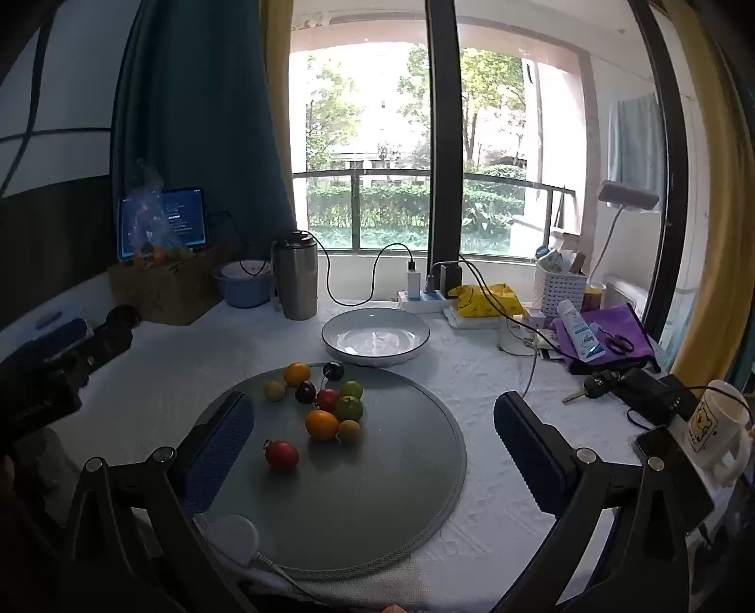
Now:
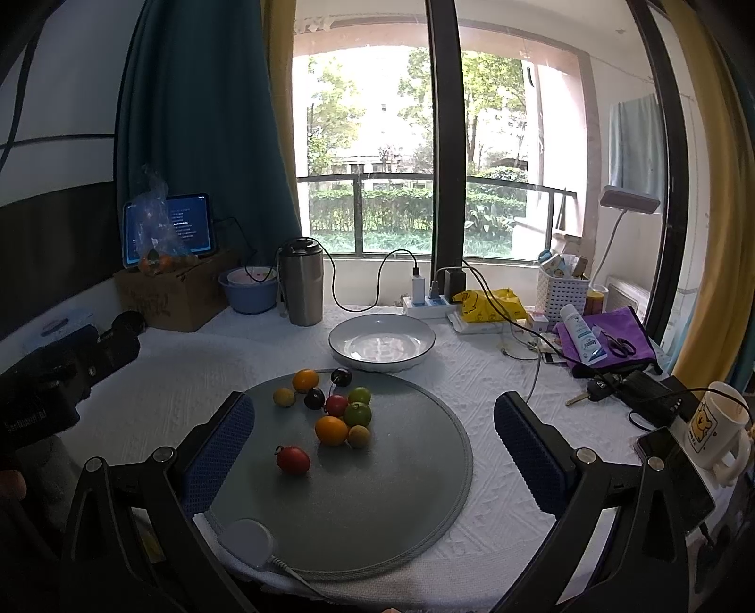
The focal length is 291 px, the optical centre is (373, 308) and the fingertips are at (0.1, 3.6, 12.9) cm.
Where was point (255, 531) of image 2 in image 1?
[242, 527]
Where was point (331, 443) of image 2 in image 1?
[321, 438]
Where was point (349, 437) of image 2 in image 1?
[339, 432]
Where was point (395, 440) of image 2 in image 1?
[386, 435]
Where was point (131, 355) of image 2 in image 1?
[123, 348]
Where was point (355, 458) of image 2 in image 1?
[345, 454]
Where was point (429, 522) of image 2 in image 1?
[420, 521]
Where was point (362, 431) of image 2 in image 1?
[352, 426]
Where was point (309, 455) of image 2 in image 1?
[299, 449]
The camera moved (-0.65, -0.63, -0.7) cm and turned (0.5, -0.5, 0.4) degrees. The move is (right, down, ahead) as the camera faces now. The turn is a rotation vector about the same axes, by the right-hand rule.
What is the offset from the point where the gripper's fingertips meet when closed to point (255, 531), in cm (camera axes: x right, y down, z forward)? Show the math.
Match in image 1: (242, 527)
Lens distortion: too large to triangulate
Estimated depth ≈ 18.3 cm
Right of the camera ≈ -10.3 cm
Down from the camera ≈ 19.5 cm
From the fingertips = (right, down, depth) − fingertips = (-10.3, 19.5, 18.3) − (0.1, 3.6, 12.9) = (-10.4, 15.9, 5.4) cm
Would the fingertips close on that exact spot? no
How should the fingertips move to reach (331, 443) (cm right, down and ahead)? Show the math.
Match in image 1: (321, 438)
Lens distortion: small
With the camera's turn undone = (321, 438) rotated by (-0.5, 0.5, -0.4) degrees = (324, 441)
Parallax in x = 324 − 331 = -7 px, too small to triangulate
Estimated depth ≈ 28.6 cm
Right of the camera ≈ -4.5 cm
Down from the camera ≈ 14.5 cm
From the fingertips = (right, down, depth) − fingertips = (-4.5, 14.5, 28.6) − (0.1, 3.6, 12.9) = (-4.6, 10.9, 15.7) cm
Would the fingertips close on that exact spot? no
